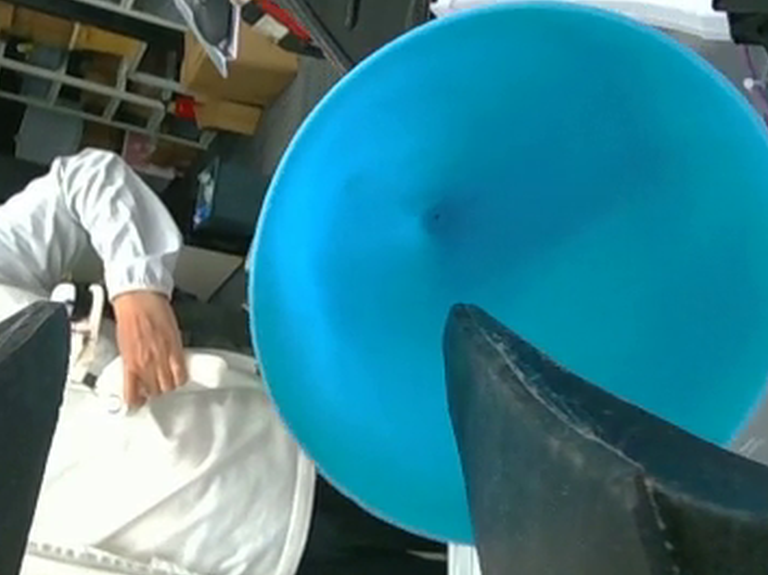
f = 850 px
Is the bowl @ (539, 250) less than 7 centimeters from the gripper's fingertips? yep
